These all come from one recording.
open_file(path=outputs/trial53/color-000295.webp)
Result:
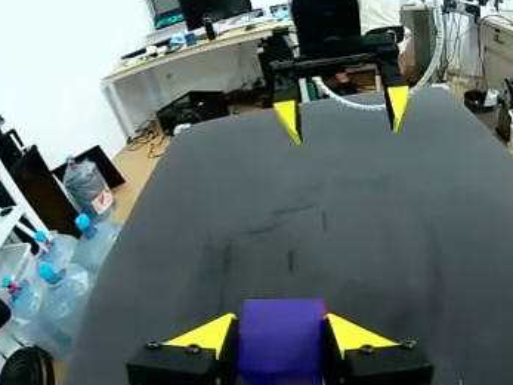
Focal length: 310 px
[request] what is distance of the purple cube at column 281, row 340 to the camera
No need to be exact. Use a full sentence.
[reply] The purple cube at column 281, row 340 sits 0.10 m from the camera.
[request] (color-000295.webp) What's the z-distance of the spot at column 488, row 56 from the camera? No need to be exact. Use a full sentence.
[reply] From where the picture was taken, the spot at column 488, row 56 is about 1.47 m away.
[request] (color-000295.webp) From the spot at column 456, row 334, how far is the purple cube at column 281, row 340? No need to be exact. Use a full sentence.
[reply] A string stretched from the spot at column 456, row 334 to the purple cube at column 281, row 340 would measure 0.25 m.
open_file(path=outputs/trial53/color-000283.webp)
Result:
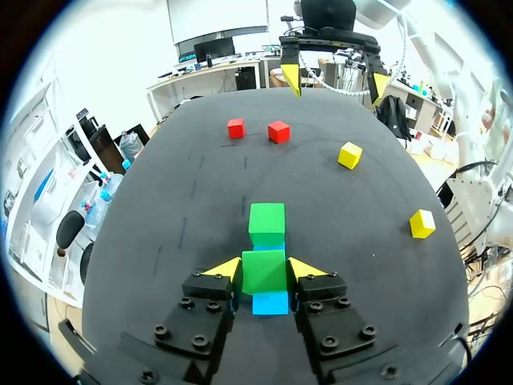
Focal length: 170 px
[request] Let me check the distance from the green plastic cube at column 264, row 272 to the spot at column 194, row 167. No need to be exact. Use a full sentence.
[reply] The vector from the green plastic cube at column 264, row 272 to the spot at column 194, row 167 has a length of 0.25 m.
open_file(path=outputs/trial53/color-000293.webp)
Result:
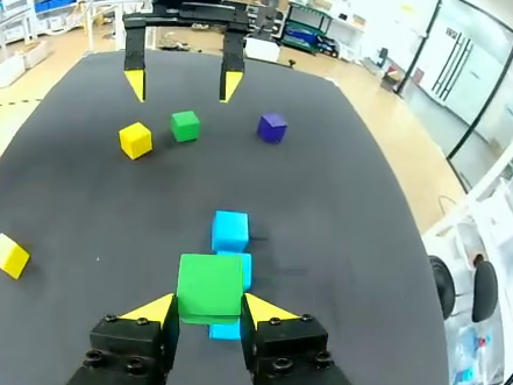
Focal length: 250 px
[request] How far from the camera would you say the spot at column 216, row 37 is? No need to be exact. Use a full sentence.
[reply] From the viewpoint of this photo, the spot at column 216, row 37 is 2.71 m away.
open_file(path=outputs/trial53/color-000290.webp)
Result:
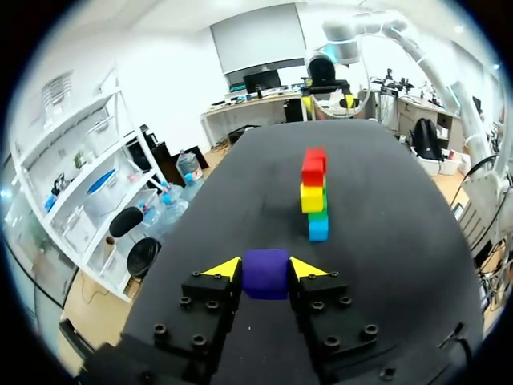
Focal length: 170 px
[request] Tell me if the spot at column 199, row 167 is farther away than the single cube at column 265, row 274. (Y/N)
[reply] Y
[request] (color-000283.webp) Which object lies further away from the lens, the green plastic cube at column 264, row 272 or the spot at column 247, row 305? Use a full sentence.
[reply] Out of the green plastic cube at column 264, row 272 and the spot at column 247, row 305, the one further from the camera is the spot at column 247, row 305.
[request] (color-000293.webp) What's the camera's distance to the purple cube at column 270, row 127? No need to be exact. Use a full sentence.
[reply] The camera sees the purple cube at column 270, row 127 at a depth of 0.35 m.
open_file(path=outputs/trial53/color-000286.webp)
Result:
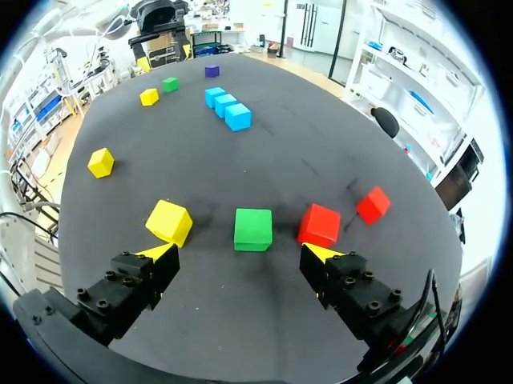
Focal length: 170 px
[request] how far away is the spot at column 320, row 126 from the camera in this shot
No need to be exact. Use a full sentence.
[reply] The camera sees the spot at column 320, row 126 at a depth of 0.27 m.
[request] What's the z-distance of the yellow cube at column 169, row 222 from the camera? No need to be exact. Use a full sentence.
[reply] The distance between the lens and the yellow cube at column 169, row 222 is 0.13 m.
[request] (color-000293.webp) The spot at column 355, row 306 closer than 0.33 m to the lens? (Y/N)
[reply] Y
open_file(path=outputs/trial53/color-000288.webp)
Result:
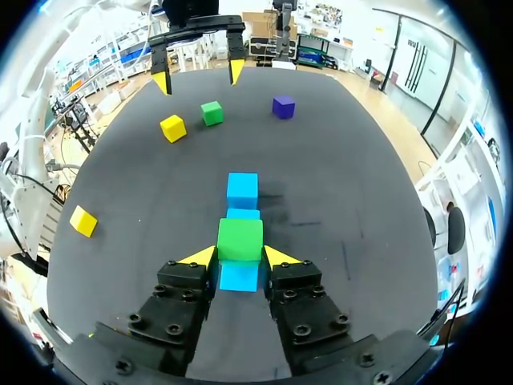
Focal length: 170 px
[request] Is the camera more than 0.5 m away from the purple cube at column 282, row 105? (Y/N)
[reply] N
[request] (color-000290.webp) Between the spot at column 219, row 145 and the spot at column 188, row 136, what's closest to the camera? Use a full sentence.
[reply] Of the spot at column 219, row 145 and the spot at column 188, row 136, nearest the camera position is the spot at column 188, row 136.
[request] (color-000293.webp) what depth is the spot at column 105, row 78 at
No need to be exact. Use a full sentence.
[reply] The distance between the lens and the spot at column 105, row 78 is 0.38 m.
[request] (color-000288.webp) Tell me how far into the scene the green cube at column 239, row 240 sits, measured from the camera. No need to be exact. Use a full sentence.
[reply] The depth of the green cube at column 239, row 240 is 0.10 m.
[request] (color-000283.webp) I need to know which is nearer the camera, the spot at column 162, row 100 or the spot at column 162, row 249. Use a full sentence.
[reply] Between the spot at column 162, row 100 and the spot at column 162, row 249, the one closer to the camera is the spot at column 162, row 249.
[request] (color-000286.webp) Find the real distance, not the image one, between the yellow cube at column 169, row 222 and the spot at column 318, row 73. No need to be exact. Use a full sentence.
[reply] The distance from the yellow cube at column 169, row 222 to the spot at column 318, row 73 is 4.02 m.
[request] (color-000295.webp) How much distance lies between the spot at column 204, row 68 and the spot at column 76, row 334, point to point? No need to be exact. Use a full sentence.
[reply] The estimated distance from the spot at column 76, row 334 to the spot at column 204, row 68 is 3.14 m.
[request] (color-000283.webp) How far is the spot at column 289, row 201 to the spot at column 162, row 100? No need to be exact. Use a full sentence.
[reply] Taking depth into account, the spot at column 289, row 201 and the spot at column 162, row 100 are 3.23 m apart.
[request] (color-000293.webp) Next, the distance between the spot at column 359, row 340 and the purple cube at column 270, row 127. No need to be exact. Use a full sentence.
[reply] A string stretched from the spot at column 359, row 340 to the purple cube at column 270, row 127 would measure 0.30 m.
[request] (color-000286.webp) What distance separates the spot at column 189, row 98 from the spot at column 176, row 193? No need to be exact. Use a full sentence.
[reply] The estimated distance from the spot at column 176, row 193 to the spot at column 189, row 98 is 0.25 m.
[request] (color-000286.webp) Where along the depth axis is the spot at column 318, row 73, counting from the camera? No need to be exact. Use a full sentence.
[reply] The distance between the lens and the spot at column 318, row 73 is 2.82 m.
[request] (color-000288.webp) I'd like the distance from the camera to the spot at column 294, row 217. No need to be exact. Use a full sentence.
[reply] By my estimate, the spot at column 294, row 217 is 0.18 m from the camera.
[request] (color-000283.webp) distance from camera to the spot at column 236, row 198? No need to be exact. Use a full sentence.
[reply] The distance from the camera to the spot at column 236, row 198 is 0.24 m.
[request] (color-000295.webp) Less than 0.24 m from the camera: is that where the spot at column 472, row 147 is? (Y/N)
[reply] N
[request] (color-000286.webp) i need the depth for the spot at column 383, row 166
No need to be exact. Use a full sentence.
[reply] The depth of the spot at column 383, row 166 is 0.22 m.
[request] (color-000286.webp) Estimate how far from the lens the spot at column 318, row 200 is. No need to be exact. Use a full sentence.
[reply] The estimated depth of the spot at column 318, row 200 from the camera is 0.18 m.
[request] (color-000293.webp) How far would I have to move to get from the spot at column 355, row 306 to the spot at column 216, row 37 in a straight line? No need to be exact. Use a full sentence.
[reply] Taking depth into account, the spot at column 355, row 306 and the spot at column 216, row 37 are 3.32 m apart.
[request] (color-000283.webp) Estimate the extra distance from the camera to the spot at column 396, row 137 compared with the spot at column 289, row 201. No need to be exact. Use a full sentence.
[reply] With the spot at column 289, row 201 set to zero depth, the spot at column 396, row 137 sits at 1.06 m.
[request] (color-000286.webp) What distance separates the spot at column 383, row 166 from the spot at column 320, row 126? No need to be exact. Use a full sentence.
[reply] Measured point to point, the spot at column 383, row 166 and the spot at column 320, row 126 are 0.14 m apart.
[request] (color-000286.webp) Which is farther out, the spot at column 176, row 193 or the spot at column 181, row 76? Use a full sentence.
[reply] Ranking the spot at column 176, row 193 and the spot at column 181, row 76 by depth, the farther comes out as the spot at column 181, row 76.
